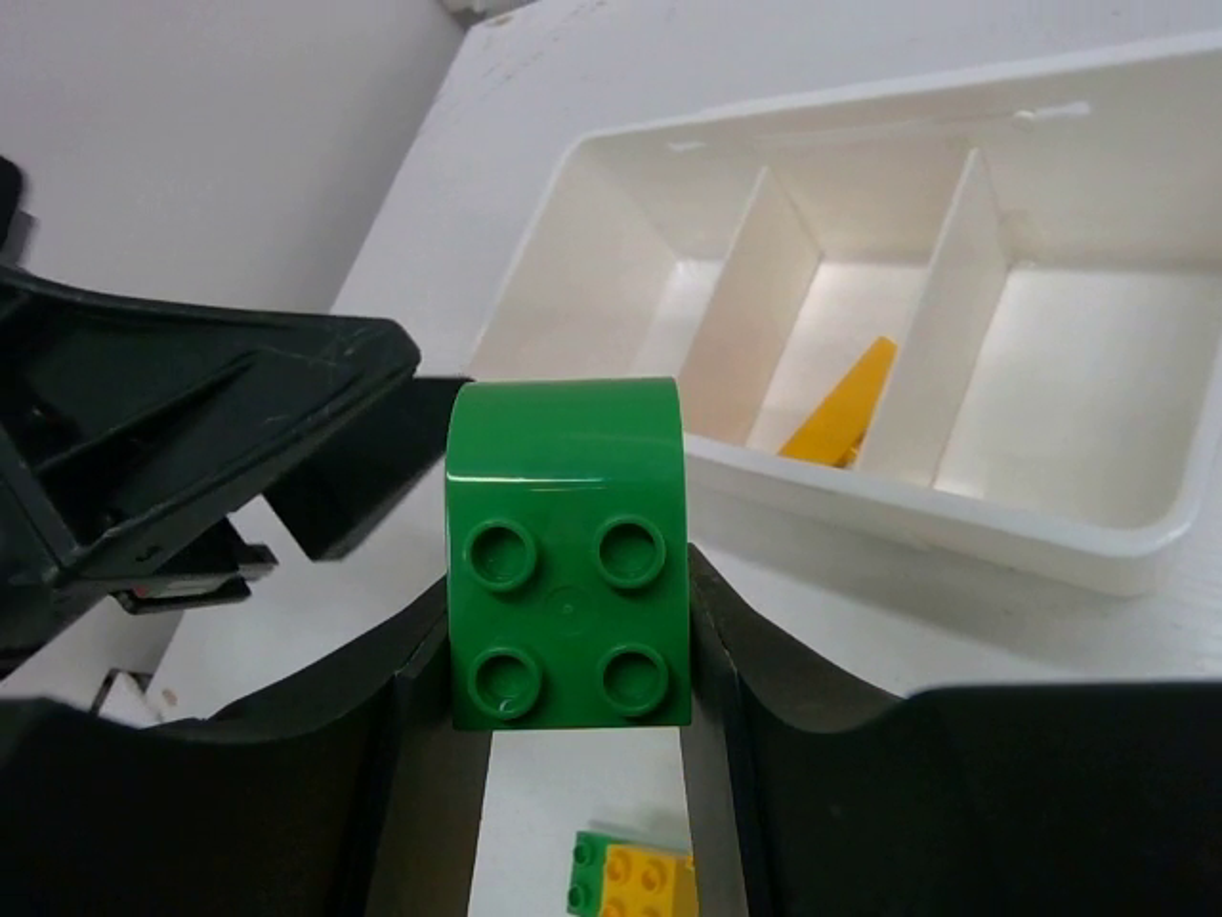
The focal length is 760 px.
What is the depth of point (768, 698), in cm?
7.4
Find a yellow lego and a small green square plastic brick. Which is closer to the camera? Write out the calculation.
Yellow lego: pixel (825, 440), depth ≈ 28.1 cm
Small green square plastic brick: pixel (566, 507), depth ≈ 9.7 cm
Compare the depths: 9.7 < 28.1
Closer: small green square plastic brick
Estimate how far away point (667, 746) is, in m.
0.318
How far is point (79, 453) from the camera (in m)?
0.157
